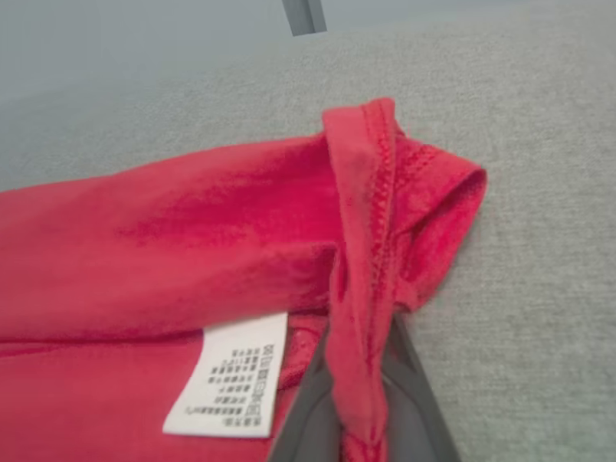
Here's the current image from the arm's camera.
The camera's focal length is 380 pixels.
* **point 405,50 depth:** 9.0 inches
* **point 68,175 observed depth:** 8.2 inches
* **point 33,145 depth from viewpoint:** 10.1 inches
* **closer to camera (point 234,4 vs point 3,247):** point 3,247
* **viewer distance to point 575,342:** 3.2 inches
